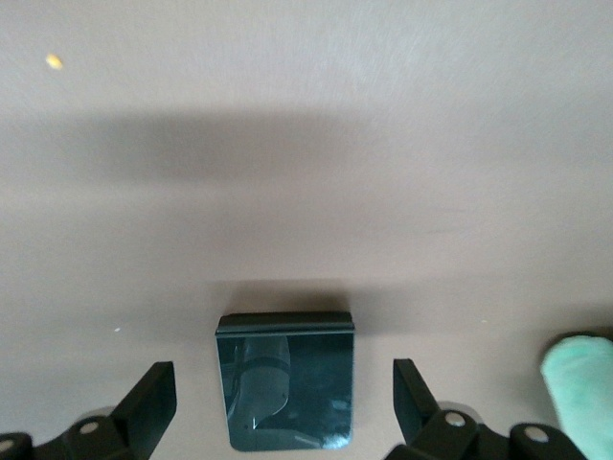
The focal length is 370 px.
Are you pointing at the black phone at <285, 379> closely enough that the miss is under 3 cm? yes
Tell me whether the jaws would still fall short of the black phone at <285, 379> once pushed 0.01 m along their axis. yes
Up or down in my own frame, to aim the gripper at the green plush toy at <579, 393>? down
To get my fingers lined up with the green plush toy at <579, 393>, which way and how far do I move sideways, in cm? right 14.5 cm
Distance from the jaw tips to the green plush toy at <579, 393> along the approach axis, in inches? roughly 0.6 in
